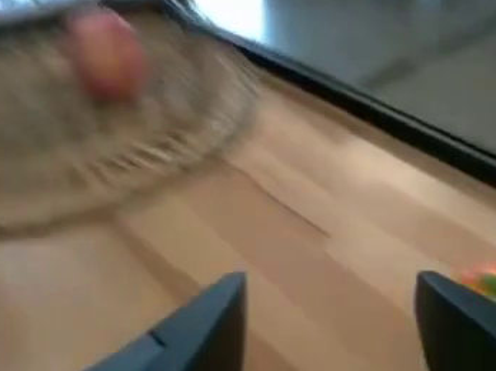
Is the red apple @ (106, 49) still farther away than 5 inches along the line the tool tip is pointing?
yes
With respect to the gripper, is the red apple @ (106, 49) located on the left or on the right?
Should be left.
